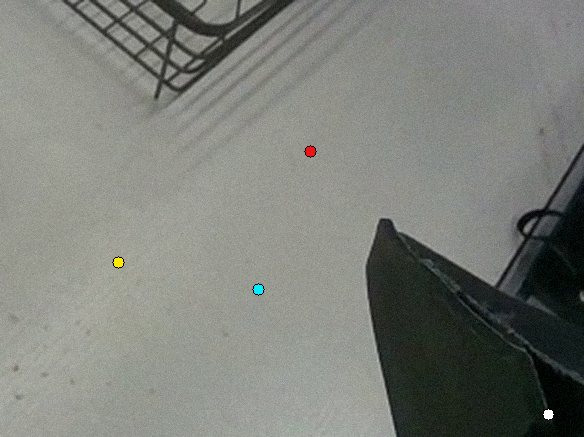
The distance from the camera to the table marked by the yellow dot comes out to 45.9 cm.
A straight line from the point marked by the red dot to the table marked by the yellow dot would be 16.6 cm long.
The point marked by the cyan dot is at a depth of 48.3 cm.
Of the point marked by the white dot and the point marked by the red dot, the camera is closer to the point marked by the white dot.
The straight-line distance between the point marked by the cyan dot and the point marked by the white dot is 39.9 cm.
